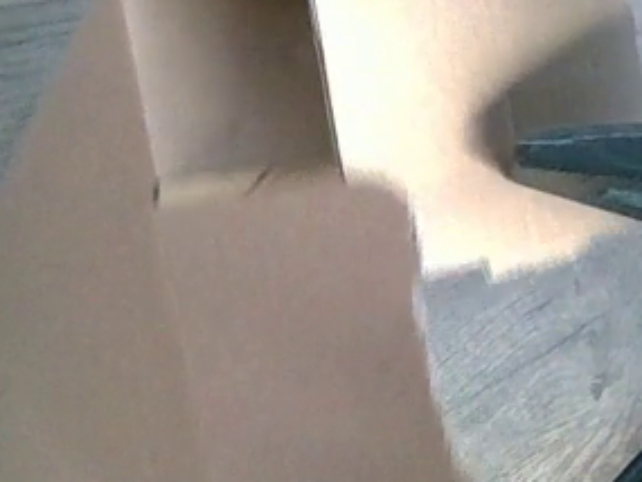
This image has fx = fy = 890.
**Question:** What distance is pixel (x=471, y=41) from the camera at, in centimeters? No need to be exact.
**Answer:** 15 centimeters

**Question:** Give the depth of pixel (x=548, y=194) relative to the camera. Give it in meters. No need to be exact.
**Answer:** 0.15 meters

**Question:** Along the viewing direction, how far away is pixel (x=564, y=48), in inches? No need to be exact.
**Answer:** 6 inches

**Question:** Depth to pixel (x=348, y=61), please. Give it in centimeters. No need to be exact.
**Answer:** 13 centimeters

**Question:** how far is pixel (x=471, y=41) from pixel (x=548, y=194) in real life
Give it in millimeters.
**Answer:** 29 millimeters

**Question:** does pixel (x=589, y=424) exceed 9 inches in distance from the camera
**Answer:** yes

